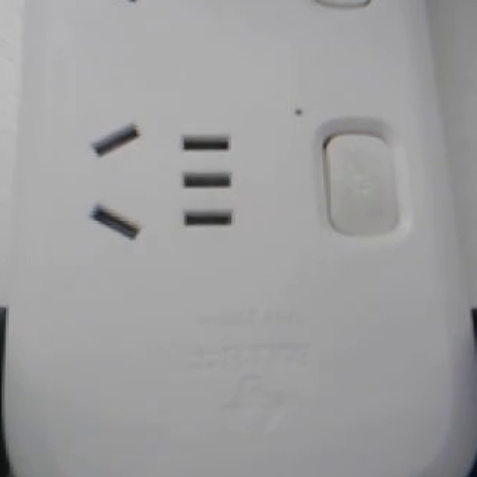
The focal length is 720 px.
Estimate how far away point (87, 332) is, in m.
0.100
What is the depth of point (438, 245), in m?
0.112
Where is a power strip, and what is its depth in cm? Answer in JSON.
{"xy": [242, 348], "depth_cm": 10.2}
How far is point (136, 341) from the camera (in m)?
0.100
